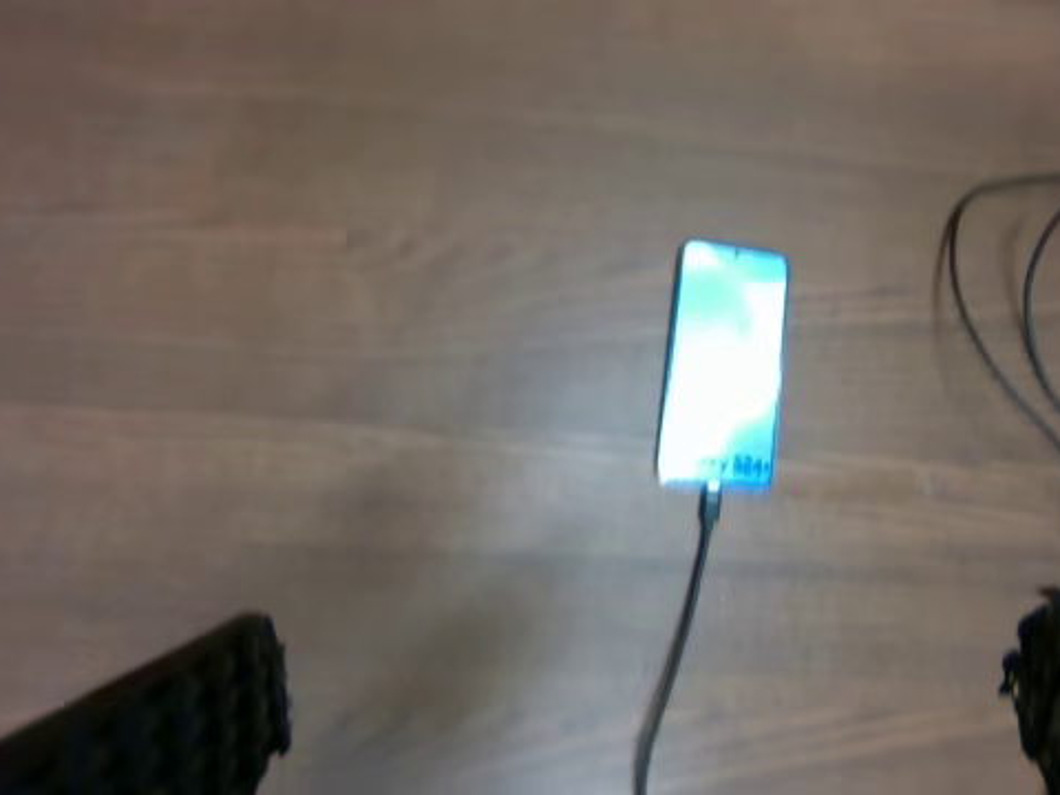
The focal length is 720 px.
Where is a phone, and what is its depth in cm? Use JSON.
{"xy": [721, 411], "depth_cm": 45.9}
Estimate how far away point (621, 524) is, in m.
0.446
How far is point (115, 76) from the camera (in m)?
0.438
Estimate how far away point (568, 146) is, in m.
0.479
